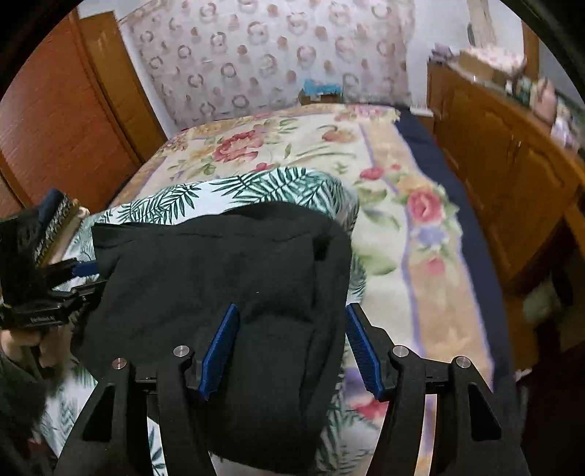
depth at the floral bedspread at x=402, y=183	0.571 m
pixel x=428, y=307 depth	0.365 m
the floral bedspread at x=402, y=183 to pixel x=418, y=233 straight line	0.185 m
camera-to-pixel x=223, y=197 distance	0.228 m
